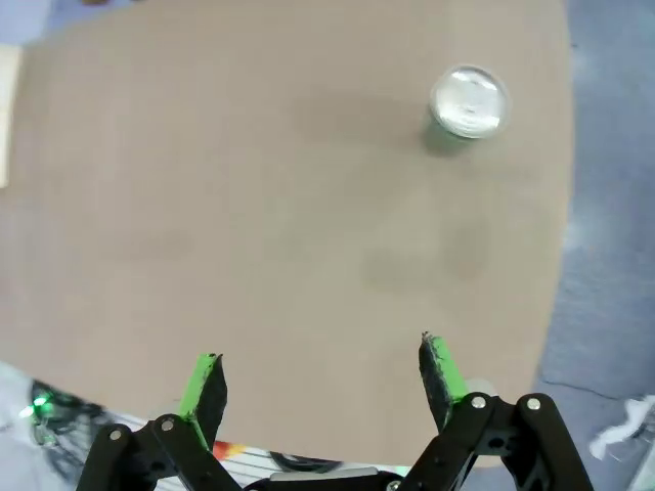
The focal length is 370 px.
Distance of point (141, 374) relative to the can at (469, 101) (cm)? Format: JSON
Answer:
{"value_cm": 49.9}
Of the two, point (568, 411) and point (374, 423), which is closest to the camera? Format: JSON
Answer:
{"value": "point (374, 423)"}
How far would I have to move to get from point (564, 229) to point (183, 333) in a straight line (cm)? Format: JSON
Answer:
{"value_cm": 46.6}
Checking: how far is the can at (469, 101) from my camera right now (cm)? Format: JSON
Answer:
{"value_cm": 21.8}
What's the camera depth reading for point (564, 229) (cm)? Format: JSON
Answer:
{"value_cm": 35.2}
